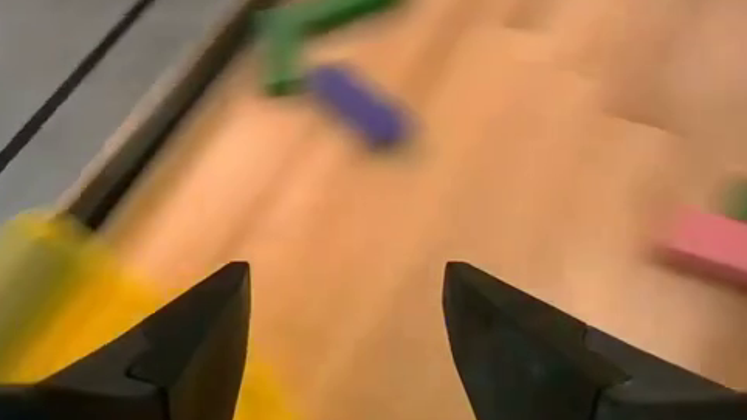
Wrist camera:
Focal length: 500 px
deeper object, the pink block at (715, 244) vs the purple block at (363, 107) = the purple block
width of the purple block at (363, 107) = 27 mm
